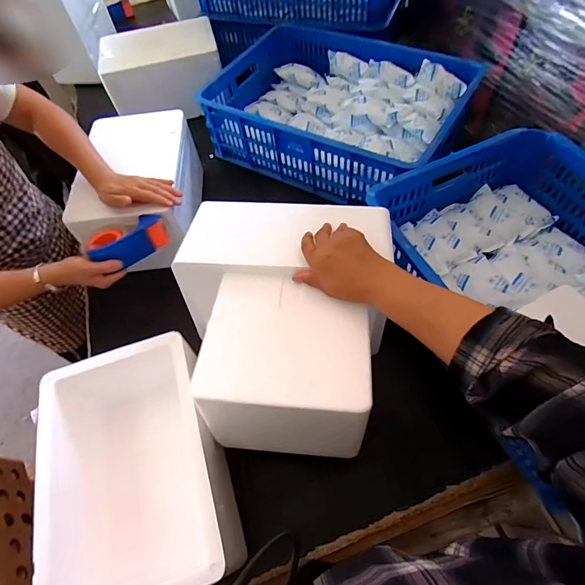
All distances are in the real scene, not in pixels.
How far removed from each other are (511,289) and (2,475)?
1182mm

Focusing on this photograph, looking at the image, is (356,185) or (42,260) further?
(42,260)

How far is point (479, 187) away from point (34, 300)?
3.882 ft

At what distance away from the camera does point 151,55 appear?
1039 mm

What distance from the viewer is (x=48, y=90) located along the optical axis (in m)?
1.236

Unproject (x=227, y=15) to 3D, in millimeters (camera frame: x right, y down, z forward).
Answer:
(-199, -850, 1125)

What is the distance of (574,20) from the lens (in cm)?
76.4

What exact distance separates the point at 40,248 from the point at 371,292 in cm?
89.7

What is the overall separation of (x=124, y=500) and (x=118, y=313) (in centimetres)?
41.1

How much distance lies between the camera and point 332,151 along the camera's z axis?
2.660ft

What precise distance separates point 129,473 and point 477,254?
75.3 cm

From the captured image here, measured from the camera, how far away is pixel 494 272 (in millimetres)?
699

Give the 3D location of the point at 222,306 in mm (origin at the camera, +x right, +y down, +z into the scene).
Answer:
(-99, 19, 522)

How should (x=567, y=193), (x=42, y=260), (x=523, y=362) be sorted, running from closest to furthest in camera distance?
(x=523, y=362) < (x=567, y=193) < (x=42, y=260)

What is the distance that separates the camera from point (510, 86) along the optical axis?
3.046 feet

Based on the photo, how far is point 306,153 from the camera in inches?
33.59

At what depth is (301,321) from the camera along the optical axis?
0.503 m

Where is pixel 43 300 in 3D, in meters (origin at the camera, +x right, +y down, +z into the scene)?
(-0.699, 0.021, 1.032)

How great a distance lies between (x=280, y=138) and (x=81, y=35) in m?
0.870

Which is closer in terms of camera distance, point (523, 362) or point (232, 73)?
point (523, 362)

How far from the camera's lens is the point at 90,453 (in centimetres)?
56.6

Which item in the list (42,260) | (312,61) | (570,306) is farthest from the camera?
(312,61)

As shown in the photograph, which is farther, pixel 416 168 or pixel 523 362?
pixel 416 168
